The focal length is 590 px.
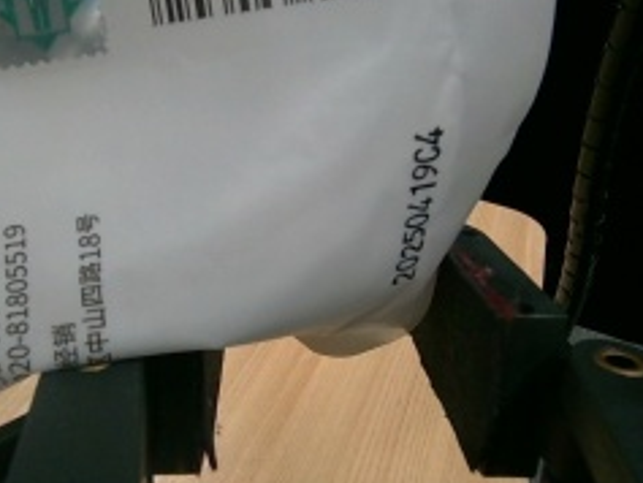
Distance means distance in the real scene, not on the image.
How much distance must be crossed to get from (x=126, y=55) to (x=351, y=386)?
21.3cm

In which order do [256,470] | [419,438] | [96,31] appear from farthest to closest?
1. [419,438]
2. [256,470]
3. [96,31]

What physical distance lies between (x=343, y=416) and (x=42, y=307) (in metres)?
0.19

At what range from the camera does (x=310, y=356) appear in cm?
26.7

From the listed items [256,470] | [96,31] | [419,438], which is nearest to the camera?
[96,31]

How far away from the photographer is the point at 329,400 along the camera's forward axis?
0.812 feet

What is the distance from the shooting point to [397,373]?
26.7 cm

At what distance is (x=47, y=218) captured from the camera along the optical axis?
62mm

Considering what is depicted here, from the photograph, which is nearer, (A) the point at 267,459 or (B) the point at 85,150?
(B) the point at 85,150

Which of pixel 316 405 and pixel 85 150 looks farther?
pixel 316 405

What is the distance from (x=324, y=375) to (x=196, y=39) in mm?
212

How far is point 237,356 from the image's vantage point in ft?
0.85

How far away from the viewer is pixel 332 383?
0.26m

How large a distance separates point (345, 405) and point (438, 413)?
0.04 m

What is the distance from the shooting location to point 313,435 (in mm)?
230

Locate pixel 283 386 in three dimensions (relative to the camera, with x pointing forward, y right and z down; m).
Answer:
(0.248, -0.016, 0.061)

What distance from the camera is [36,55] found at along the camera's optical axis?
60 millimetres

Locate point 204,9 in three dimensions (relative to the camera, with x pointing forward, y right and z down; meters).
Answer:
(0.061, -0.012, -0.025)

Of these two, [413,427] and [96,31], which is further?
[413,427]

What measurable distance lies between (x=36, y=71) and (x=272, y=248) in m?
0.03

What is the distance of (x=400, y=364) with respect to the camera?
0.27 meters

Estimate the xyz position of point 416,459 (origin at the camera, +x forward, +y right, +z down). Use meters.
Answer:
(0.230, 0.036, 0.083)
